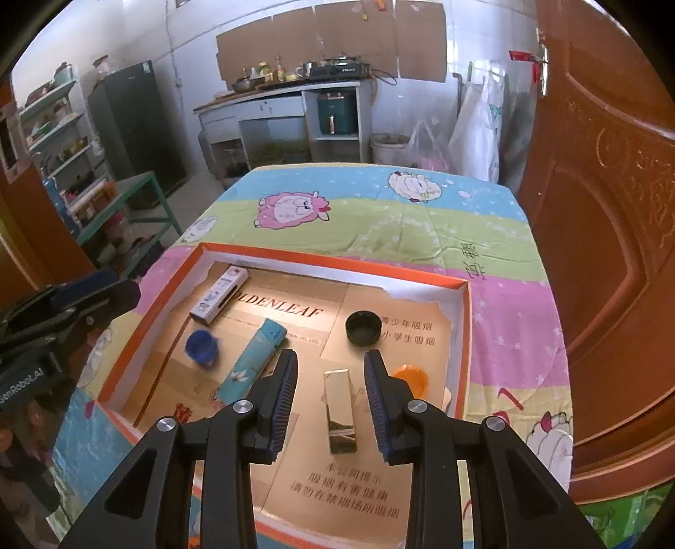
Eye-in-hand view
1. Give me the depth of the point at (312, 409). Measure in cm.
Looks like 18.0 centimetres.
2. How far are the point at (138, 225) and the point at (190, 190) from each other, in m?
Around 0.634 metres.
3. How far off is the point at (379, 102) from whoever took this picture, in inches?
It's roughly 57.7 inches from the lens.
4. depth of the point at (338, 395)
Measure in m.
About 0.168 metres from the camera.
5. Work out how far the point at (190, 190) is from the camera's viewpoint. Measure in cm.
Maybe 209.3 centimetres.
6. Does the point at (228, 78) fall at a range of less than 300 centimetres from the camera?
yes
